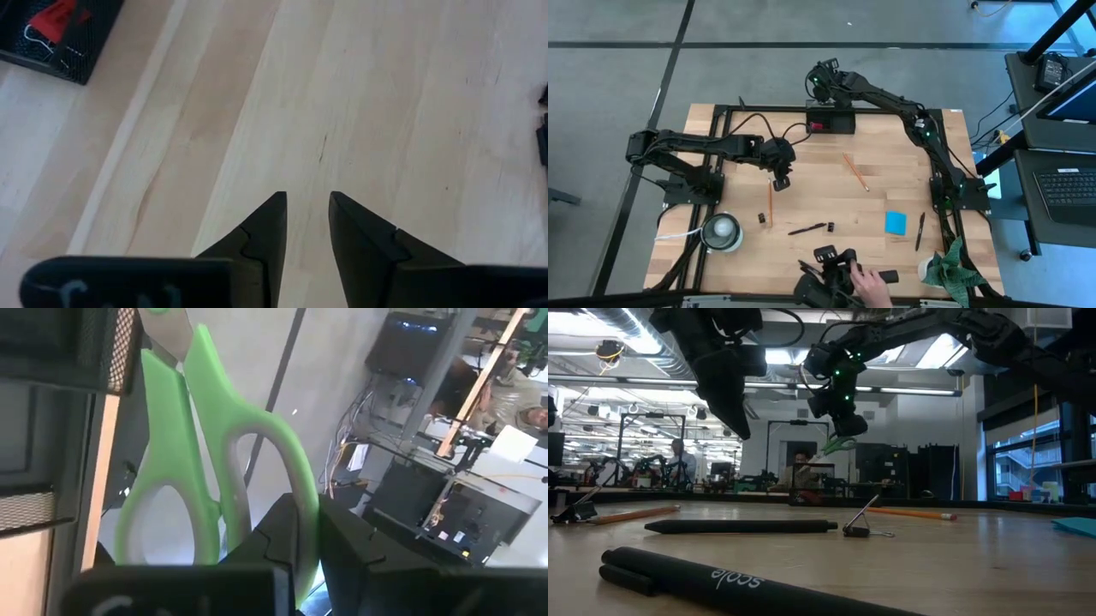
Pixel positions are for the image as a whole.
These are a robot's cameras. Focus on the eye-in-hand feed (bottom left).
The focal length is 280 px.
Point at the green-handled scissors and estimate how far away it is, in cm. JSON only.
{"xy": [175, 436], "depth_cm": 10.2}
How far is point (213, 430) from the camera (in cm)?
10.0
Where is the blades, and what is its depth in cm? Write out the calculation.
Pixel: (168, 332)
Opposite edges: (152, 338), (190, 324)
Apparent size = √((190 − 152)² + (338 − 324)²) = 40 px
True size ≈ 1.5 cm
Distance = focal length × true size ÷ apparent size = 280 × 1.5 ÷ 40 = 10.5 cm
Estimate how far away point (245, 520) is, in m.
0.101
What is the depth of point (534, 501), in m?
2.442
